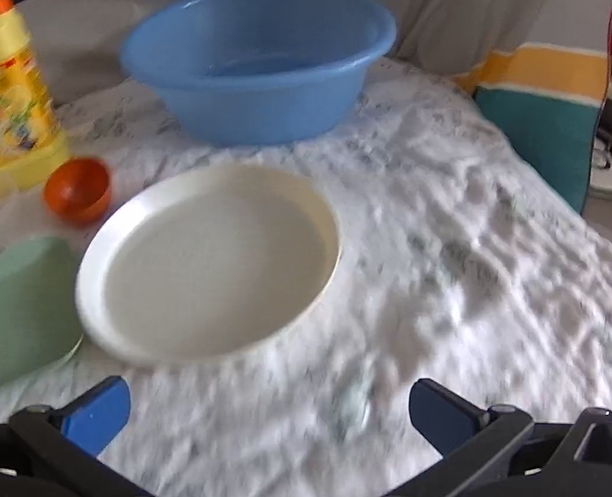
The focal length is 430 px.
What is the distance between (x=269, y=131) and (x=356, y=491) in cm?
30.1

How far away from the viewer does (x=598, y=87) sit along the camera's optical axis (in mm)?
349

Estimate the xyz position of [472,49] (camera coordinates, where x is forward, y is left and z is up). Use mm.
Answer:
(507, -226, 266)

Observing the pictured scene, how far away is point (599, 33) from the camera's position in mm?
328

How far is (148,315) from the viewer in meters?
0.277

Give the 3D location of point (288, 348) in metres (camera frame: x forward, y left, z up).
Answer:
(0.251, 0.010, -0.059)

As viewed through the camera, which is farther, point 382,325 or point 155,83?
point 155,83

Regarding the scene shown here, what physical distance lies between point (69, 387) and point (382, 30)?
399mm

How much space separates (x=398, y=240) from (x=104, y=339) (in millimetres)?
212

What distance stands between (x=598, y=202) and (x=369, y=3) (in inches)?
12.80

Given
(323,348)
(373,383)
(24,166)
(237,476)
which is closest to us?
(237,476)

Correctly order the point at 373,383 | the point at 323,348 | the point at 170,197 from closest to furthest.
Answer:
the point at 373,383 → the point at 323,348 → the point at 170,197

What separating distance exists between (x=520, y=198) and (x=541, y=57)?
0.687 feet

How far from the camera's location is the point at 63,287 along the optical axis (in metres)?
0.296

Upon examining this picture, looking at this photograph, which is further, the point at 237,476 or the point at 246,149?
the point at 246,149

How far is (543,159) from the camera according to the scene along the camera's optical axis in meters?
0.421

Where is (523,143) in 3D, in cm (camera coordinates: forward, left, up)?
(44.0, -24.8, 12.1)

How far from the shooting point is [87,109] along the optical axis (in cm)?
47.2

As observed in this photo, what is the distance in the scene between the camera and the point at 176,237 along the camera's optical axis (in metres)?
0.328

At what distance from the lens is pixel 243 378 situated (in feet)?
0.785

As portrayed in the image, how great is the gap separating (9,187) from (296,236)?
0.323 meters

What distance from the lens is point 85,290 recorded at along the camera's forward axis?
27.7cm

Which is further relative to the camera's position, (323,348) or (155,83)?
(155,83)
